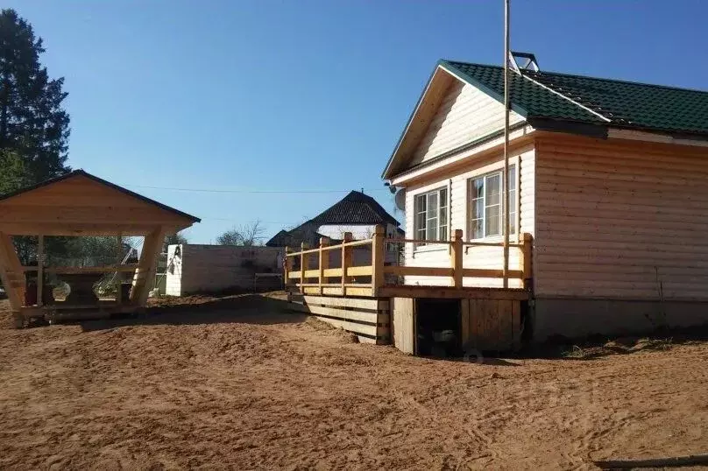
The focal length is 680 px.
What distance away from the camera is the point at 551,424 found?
637 centimetres

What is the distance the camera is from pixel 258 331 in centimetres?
1287

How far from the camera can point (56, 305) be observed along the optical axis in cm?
1669

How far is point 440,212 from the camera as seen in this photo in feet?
49.9

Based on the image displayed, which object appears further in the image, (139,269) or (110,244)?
(110,244)

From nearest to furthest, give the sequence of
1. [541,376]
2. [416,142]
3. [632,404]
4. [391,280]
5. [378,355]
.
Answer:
1. [632,404]
2. [541,376]
3. [378,355]
4. [416,142]
5. [391,280]

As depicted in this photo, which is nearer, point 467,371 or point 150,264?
point 467,371

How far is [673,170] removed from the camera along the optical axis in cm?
1193

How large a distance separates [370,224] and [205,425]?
4561 cm

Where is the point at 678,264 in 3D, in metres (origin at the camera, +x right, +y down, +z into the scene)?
(5.64, 0.51, 11.82)

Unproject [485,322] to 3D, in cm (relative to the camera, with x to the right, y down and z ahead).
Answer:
(212, 140, 1095)

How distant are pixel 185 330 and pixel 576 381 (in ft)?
26.3

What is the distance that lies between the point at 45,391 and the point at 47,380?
0.81 m

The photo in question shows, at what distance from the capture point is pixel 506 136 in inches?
449

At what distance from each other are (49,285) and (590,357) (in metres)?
13.4

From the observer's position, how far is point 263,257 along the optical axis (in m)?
25.4

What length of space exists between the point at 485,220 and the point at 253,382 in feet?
20.9

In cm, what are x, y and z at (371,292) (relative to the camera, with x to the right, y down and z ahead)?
(29, 94, 1115)

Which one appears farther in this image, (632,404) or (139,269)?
(139,269)

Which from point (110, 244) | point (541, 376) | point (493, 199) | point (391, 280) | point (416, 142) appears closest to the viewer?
point (541, 376)

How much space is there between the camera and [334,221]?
53188 mm

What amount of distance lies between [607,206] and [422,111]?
5248 millimetres

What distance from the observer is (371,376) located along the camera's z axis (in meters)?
8.78
